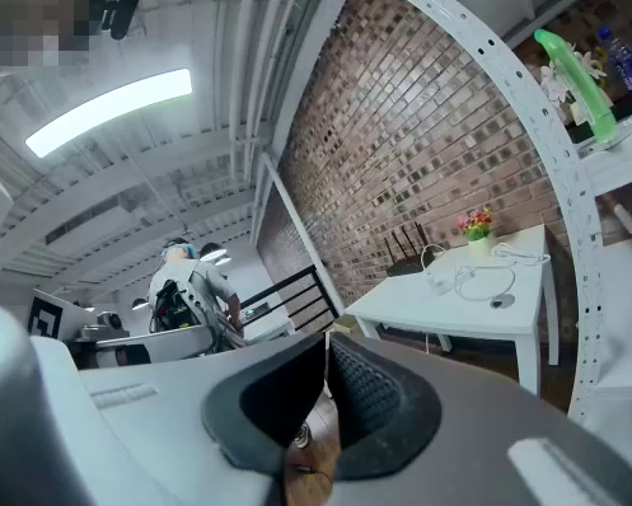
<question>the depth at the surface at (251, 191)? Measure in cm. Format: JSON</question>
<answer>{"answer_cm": 376}</answer>
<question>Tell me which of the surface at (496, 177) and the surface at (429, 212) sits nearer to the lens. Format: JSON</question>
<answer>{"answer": "surface at (496, 177)"}</answer>
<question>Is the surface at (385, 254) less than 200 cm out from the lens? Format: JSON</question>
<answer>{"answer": true}</answer>
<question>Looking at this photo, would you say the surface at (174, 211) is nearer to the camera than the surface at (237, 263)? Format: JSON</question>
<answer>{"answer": true}</answer>
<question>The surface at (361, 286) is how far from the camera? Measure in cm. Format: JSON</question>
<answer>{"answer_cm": 185}</answer>
